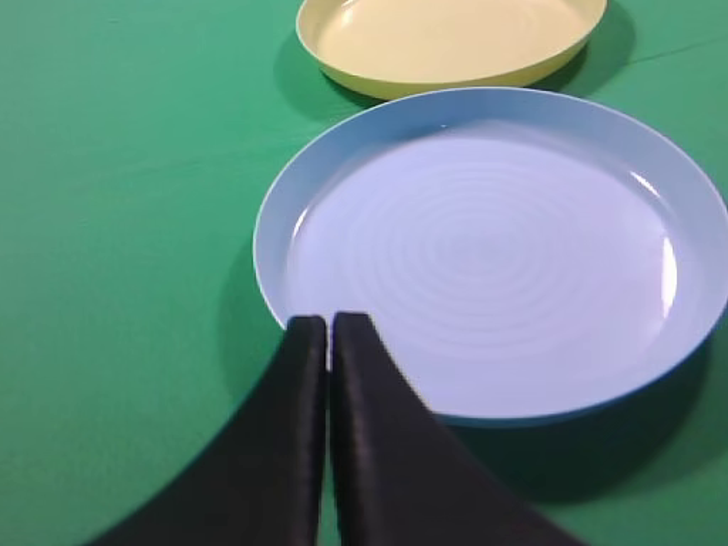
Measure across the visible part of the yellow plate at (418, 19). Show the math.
Real size ~ 19.4 cm
Edge pixels: (297, 32), (606, 0)
Apparent size = sqrt((606 - 297)**2 + (32 - 0)**2) = 311 px
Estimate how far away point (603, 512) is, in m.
0.23
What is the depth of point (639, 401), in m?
0.26
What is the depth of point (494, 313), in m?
0.29
